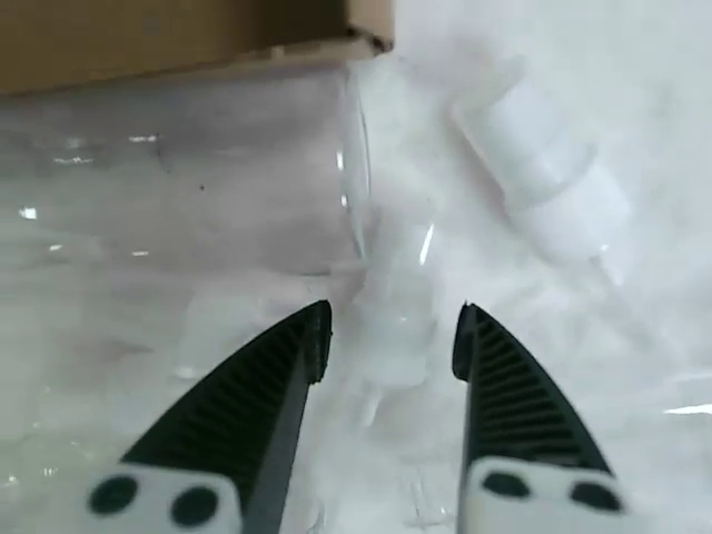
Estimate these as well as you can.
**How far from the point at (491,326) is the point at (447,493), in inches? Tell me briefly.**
Going straight from the point at (447,493) to the point at (491,326) covers 2.8 in.

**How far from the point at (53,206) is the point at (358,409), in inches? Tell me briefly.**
Going straight from the point at (358,409) to the point at (53,206) covers 4.1 in.

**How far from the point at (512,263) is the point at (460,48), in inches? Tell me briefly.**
Going straight from the point at (460,48) to the point at (512,263) covers 2.2 in.

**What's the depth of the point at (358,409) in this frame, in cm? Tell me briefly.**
The z-distance from the camera to the point at (358,409) is 15.3 cm.

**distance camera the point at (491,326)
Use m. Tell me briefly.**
The point at (491,326) appears at a camera distance of 0.121 m.

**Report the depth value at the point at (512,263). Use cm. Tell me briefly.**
The point at (512,263) sits 13.8 cm from the camera.

